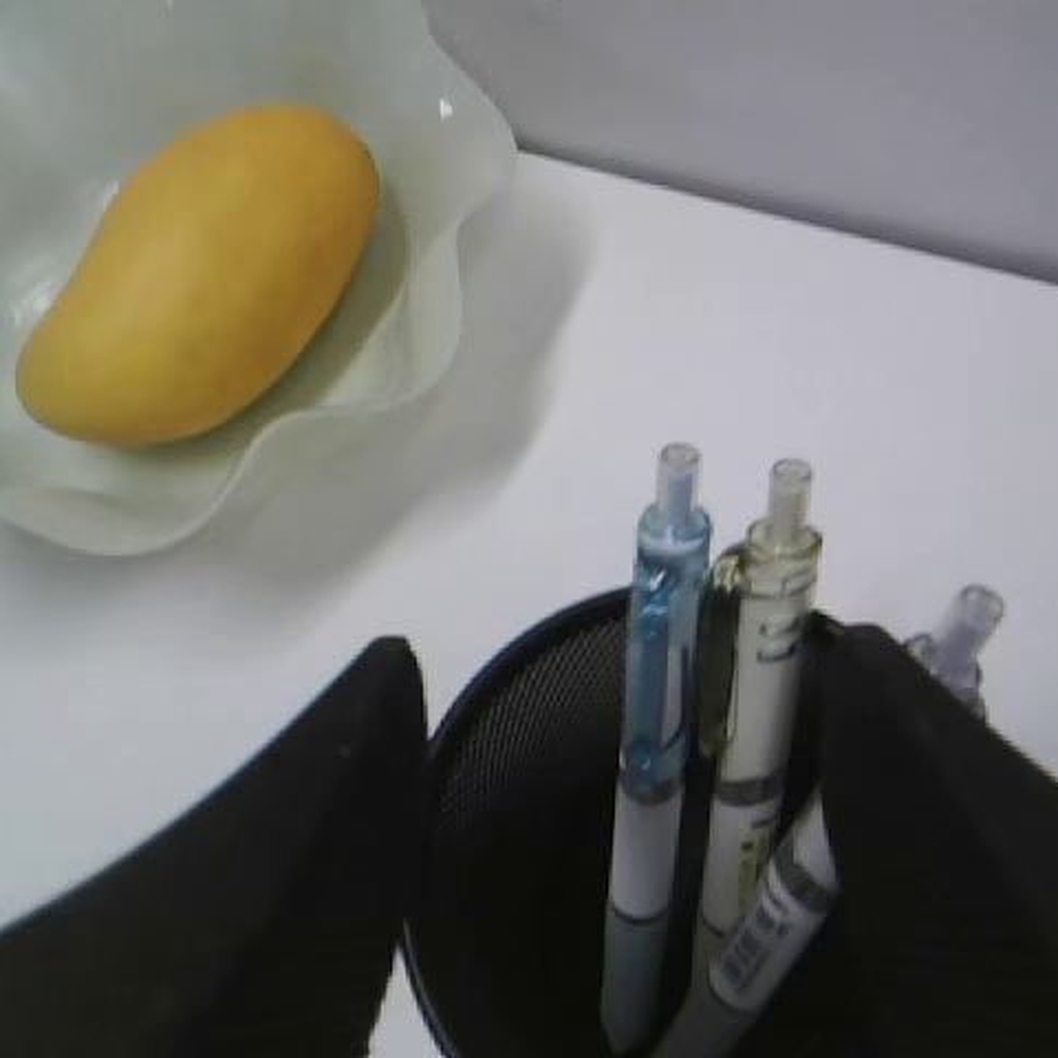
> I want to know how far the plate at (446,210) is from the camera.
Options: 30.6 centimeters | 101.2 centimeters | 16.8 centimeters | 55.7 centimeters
30.6 centimeters
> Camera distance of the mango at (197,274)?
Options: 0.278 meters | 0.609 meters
0.278 meters
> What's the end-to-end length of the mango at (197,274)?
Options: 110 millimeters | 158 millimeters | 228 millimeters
110 millimeters
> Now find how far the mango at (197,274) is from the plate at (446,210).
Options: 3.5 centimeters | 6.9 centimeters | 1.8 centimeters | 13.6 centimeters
6.9 centimeters
